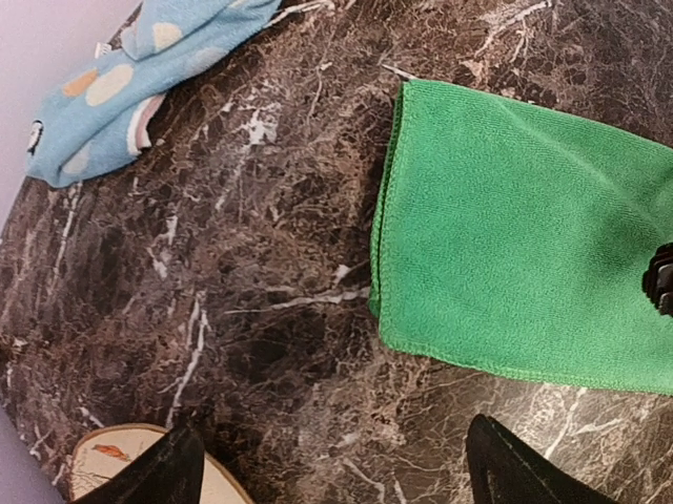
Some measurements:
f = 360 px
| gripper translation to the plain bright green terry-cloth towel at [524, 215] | 10 cm to the right, 4 cm up, 10 cm forward |
